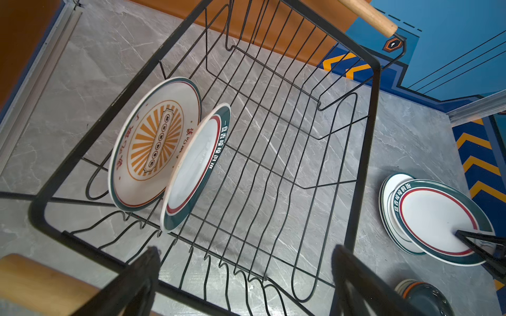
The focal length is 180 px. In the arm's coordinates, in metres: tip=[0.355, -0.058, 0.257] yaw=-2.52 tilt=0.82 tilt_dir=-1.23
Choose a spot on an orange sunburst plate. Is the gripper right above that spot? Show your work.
Orange sunburst plate: pixel (153, 148)
Spot straight below the gripper: (205, 229)
Gap right in the picture ≈ -0.084 m
Gap up in the picture ≈ 0.103 m
Picture right, in the arm's axes = (cos(yaw), sin(yaw)) = (cos(-2.52), sin(-2.52)) = (-0.813, -0.582)
Picture up, in the arm's axes = (-sin(yaw), cos(yaw)) = (0.582, -0.813)
Move = gap right × picture right + gap up × picture up = -0.084 × (-0.813, -0.582) + 0.103 × (0.582, -0.813) = (0.128, -0.035) m
New position = tip + move = (0.355, -0.058) + (0.128, -0.035) = (0.483, -0.093) m
Length of the move = √(0.128² + (-0.035)²) = 0.133 m
Lined up (within 0.02 m)? 0.133 ≥ 0.02, so no
